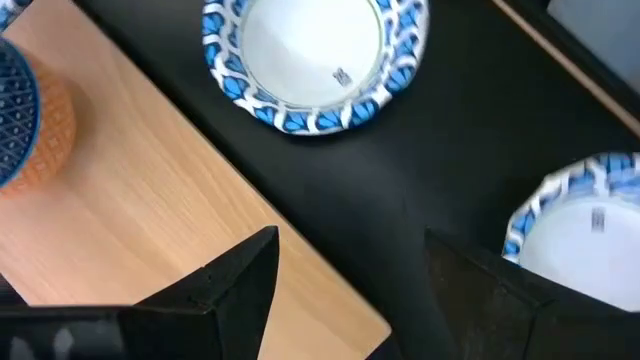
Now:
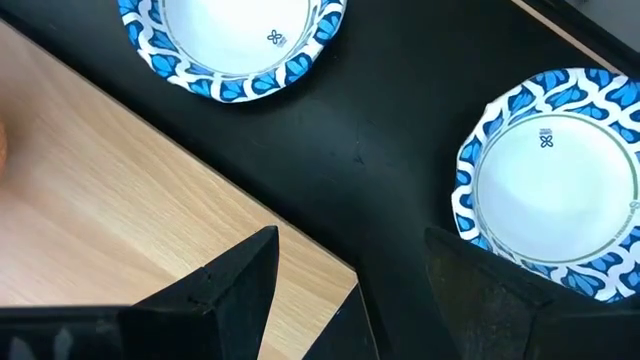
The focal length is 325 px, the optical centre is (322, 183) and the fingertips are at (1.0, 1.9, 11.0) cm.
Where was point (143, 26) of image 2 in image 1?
[221, 48]
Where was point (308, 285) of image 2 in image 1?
[337, 327]
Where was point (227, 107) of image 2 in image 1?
[287, 137]
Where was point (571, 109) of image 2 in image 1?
[629, 200]
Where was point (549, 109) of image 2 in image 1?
[607, 195]
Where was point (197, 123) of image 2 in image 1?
[253, 146]
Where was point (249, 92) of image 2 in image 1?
[311, 126]
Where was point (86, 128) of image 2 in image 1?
[148, 135]
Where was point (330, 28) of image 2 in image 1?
[402, 80]
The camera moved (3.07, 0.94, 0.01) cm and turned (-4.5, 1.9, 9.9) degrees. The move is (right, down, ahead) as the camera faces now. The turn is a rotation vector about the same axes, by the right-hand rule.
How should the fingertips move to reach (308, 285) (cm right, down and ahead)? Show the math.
In image 1: (337, 327)
Lens distortion: small
Corrected for the turn = (337, 327) rotated by (4.5, -1.9, -9.9) degrees = (348, 294)
Parallax in x = 348 - 308 = 40 px
Pixels from centre = 348 - 322 = 26 px
Depth = (focal length * move right - pixels from centre * move ahead) / parallax = (325 * 3.07 - 26 * 0.01) / 40 = (997.75 - 0.26) / 40 = 997.49 / 40 = 24.9 cm
Right of the camera = (x - centre x) * depth / focal length = (308 - 322) * 24.9 / 325 = -1.1 cm
Down from the camera = (y - centre y) * depth / focal length = (285 - 183) * 24.9 / 325 = 7.8 cm
From the fingertips = (right, down, depth) - fingertips = (-1.1, 7.8, 24.9) - (1.0, 1.9, 11.0) = (-2.1, 5.9, 13.9) cm
If I closed now, would that point be between the fingertips? no
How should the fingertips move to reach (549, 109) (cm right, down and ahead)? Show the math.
In image 1: (607, 195)
Lens distortion: small
Corrected for the turn = (607, 195) rotated by (4.5, -1.9, -9.9) degrees = (586, 122)
Parallax in x = 586 - 549 = 37 px
Pixels from centre = 586 - 322 = 264 px
Depth = (focal length * move right - pixels from centre * move ahead) / parallax = (325 * 3.07 - 264 * 0.01) / 37 = (997.75 - 2.64) / 37 = 995.11 / 37 = 26.9 cm
Right of the camera ~ 19.0 cm
Down from the camera ~ -6.2 cm
From the fingertips = (right, down, depth) - fingertips = (19.0, -6.2, 26.9) - (1.0, 1.9, 11.0) = (18.0, -8.1, 15.9) cm
If I closed now, would that point be between the fingertips? no
